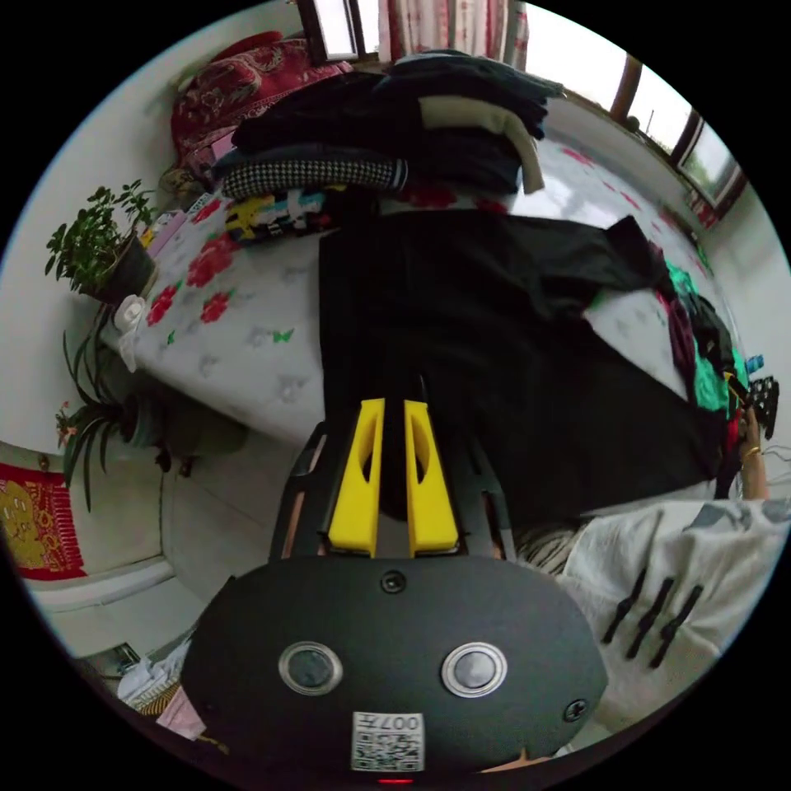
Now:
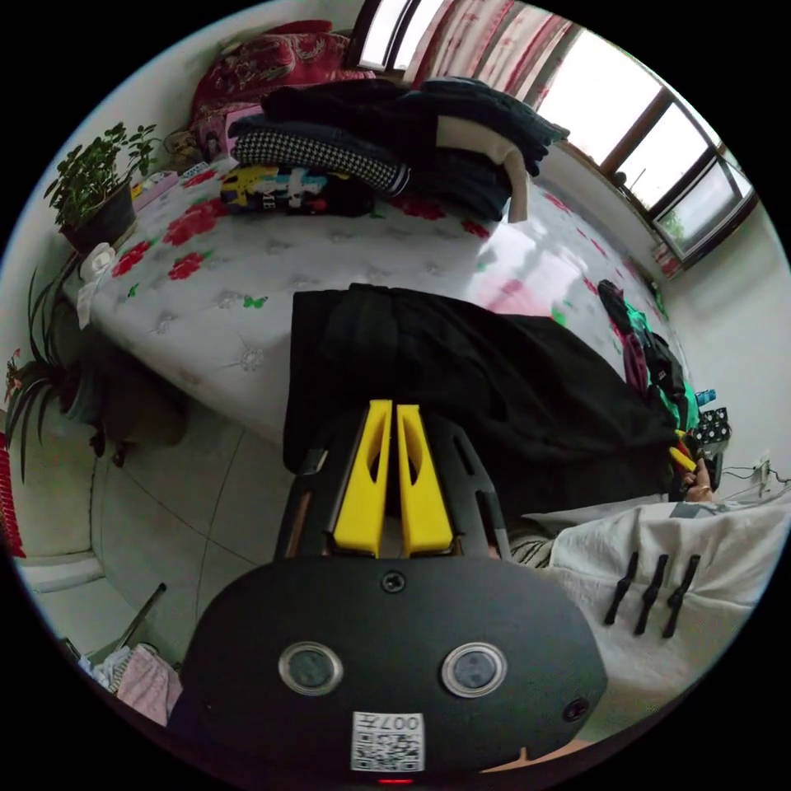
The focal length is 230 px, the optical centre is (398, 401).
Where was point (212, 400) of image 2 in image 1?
[264, 427]
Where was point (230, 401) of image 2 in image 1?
[278, 428]
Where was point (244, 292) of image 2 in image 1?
[271, 328]
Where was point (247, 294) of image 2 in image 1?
[275, 329]
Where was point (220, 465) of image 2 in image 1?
[283, 463]
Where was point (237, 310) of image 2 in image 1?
[269, 345]
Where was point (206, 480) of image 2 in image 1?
[271, 479]
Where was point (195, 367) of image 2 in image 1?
[243, 402]
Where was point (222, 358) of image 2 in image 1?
[265, 393]
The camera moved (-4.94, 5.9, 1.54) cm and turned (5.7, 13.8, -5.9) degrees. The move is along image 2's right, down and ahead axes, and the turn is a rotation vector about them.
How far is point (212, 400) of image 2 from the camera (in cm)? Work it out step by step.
In image 1: (264, 427)
Lens distortion: too large to triangulate
Depth ≈ 31.4 cm
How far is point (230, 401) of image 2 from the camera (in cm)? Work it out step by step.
In image 1: (278, 428)
Lens distortion: too large to triangulate
Depth ≈ 31.0 cm
